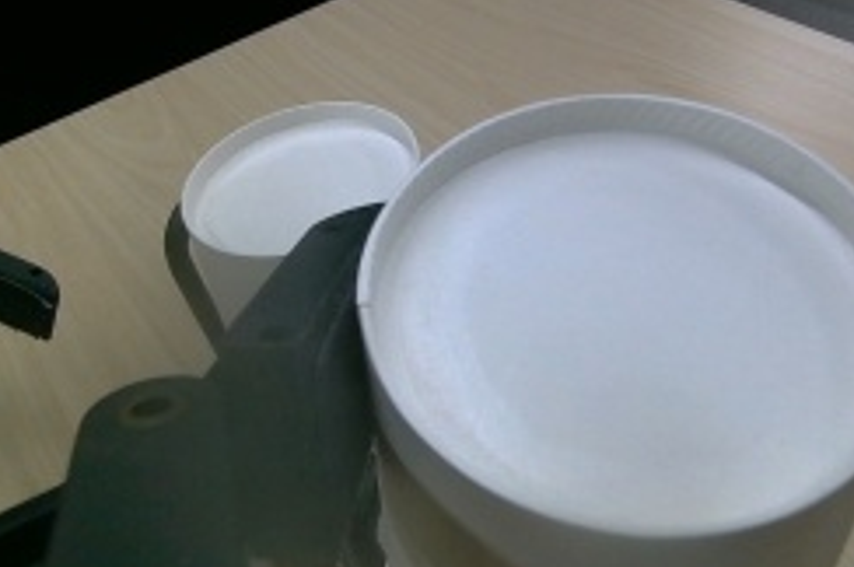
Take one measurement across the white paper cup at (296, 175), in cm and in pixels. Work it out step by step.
Real span ≈ 5.5 cm
Opposite edges: (194, 256), (381, 109)
Span in pixels = sqrt((381 - 194)^2 + (256 - 109)^2) = 238 px
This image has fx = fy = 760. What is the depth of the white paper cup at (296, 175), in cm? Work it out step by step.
Distance from the camera = focal length * real span / span in pixels = 760 * 5.5 / 238 = 17.6 cm
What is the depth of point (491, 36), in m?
0.513
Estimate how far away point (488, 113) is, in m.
0.447
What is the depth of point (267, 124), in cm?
18.8
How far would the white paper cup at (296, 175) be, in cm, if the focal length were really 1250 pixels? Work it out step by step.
Distance from the camera = focal length * real span / span in pixels = 1250 * 5.5 / 238 = 28.9 cm
